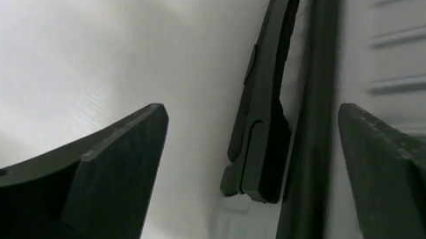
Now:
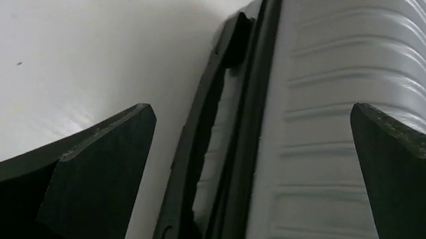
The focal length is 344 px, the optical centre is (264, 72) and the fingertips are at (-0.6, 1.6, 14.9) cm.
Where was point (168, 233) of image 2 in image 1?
[256, 128]
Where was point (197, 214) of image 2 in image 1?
[286, 110]
